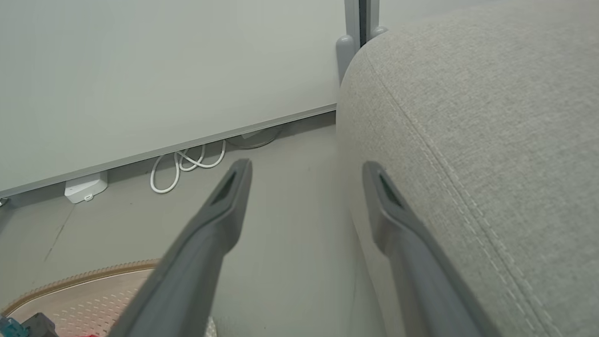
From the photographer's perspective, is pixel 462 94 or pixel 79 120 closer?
pixel 462 94

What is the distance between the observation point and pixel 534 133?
0.16 m

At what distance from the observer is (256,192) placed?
63.4 centimetres

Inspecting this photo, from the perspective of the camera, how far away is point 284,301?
0.47 m

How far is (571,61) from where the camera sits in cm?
18.2

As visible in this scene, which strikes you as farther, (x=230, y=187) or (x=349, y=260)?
(x=349, y=260)

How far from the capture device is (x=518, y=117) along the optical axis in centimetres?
16.6

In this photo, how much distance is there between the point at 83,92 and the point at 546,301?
71.9 cm

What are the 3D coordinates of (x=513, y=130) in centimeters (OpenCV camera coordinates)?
(13.1, -2.3, 16.2)

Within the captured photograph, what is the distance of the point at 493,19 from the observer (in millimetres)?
257

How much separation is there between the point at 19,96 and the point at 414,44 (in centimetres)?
71.0

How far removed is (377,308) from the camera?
1.420 feet

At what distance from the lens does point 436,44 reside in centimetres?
25.2

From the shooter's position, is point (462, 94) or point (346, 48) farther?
point (346, 48)

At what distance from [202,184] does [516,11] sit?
0.65 m

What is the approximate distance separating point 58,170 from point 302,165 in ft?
1.90

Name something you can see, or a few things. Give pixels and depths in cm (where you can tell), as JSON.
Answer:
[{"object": "white cable", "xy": [180, 165]}, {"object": "seat", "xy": [516, 151], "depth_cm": 15.4}, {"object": "small white box", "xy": [83, 187], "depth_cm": 70.4}]

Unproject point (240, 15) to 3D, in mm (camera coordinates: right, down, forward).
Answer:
(-109, -283, 503)
